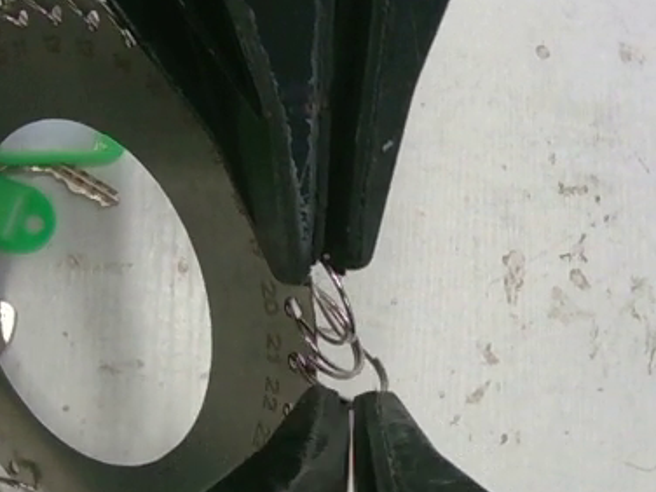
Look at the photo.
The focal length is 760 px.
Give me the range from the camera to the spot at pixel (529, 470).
28.9 cm
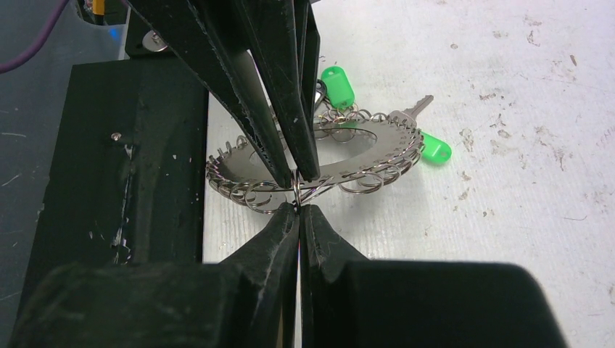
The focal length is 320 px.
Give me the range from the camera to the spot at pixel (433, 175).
25.8 cm
